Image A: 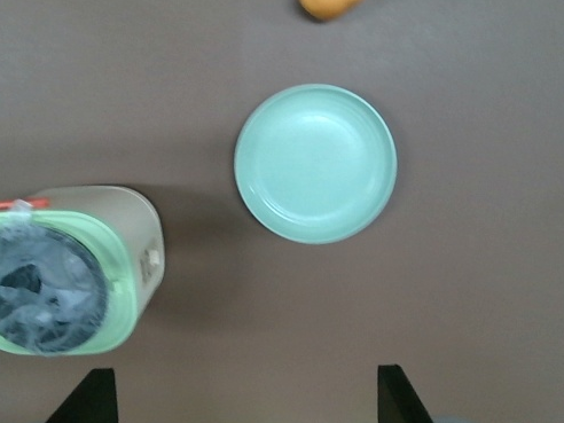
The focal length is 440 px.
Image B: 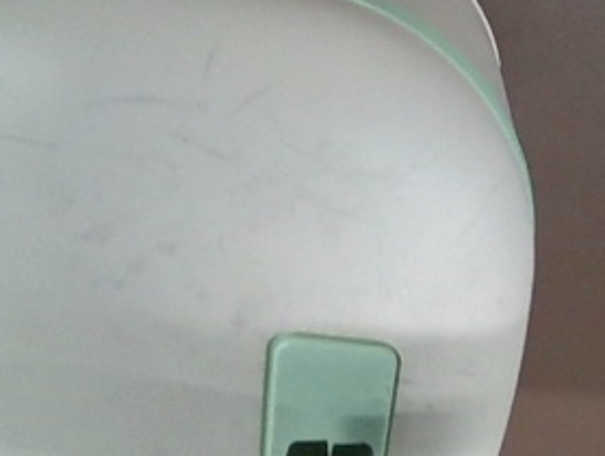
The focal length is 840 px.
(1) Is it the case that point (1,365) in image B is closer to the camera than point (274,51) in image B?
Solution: no
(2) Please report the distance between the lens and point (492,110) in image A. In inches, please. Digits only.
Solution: 21.7
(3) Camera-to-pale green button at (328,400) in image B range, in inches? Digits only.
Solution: 6.7
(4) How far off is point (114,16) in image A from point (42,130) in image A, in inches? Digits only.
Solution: 6.8
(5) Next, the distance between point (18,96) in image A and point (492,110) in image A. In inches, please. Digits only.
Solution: 23.7
